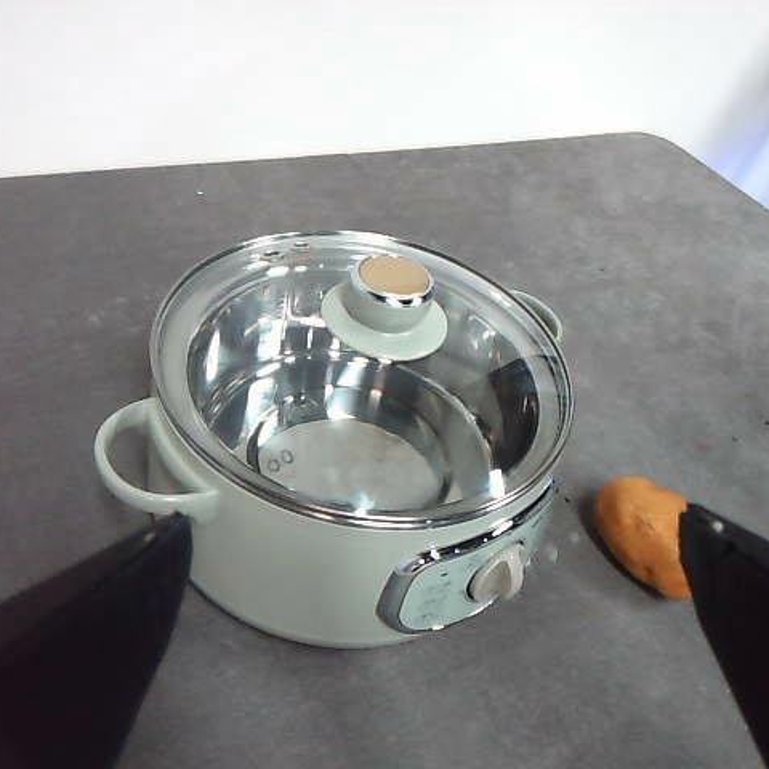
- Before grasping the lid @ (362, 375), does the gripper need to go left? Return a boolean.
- True
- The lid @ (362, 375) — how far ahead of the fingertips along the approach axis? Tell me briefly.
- Around 38.2 centimetres to go.
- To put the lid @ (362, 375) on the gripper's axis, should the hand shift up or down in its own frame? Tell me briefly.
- Move the gripper down.
